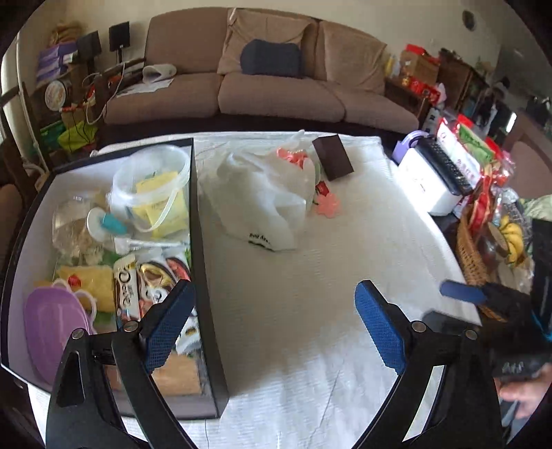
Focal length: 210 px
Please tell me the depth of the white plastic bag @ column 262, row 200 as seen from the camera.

The camera is 9.9in from the white plastic bag @ column 262, row 200.

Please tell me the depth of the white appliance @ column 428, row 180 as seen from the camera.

The camera is 15.5in from the white appliance @ column 428, row 180.

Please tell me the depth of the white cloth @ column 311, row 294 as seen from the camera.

The camera is 10.9in from the white cloth @ column 311, row 294.

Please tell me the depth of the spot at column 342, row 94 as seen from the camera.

The camera is 40.2in from the spot at column 342, row 94.

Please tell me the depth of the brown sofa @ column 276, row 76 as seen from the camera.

The camera is 40.5in from the brown sofa @ column 276, row 76.

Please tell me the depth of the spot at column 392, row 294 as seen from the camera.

The camera is 11.3in from the spot at column 392, row 294.

